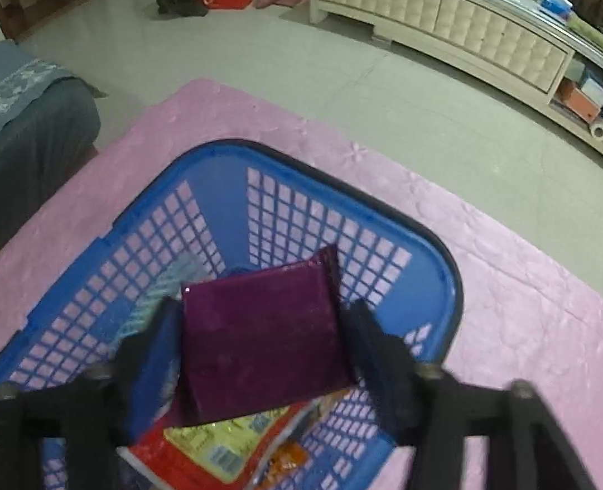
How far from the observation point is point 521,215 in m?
0.86

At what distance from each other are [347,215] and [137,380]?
0.444 ft

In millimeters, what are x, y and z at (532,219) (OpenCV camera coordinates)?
(700, -60, 853)

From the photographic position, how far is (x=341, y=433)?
16.0 cm

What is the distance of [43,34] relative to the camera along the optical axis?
1.40 metres

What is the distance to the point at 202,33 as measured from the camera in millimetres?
1251

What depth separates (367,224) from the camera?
0.581ft

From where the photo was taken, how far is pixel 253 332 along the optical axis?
0.357 feet

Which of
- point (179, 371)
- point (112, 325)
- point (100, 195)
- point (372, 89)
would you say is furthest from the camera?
point (372, 89)

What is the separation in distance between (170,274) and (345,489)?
0.529 ft

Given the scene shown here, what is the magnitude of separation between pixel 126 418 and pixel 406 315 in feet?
0.49

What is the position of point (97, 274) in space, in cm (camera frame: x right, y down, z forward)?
(-11.0, 1.8, 16.3)

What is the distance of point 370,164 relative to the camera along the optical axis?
1.144ft

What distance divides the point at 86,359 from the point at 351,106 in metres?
1.03

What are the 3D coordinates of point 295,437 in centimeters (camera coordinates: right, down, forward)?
(0.0, 11.8, 18.6)

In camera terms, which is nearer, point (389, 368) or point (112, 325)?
point (389, 368)

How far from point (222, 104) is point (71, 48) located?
1.63 meters

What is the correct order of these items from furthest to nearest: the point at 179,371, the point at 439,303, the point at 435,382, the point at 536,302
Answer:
the point at 536,302, the point at 439,303, the point at 179,371, the point at 435,382

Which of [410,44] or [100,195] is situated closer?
[100,195]

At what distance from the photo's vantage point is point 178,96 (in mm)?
395

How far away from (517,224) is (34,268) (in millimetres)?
1069

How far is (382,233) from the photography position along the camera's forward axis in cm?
17.5

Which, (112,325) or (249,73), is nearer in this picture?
(112,325)
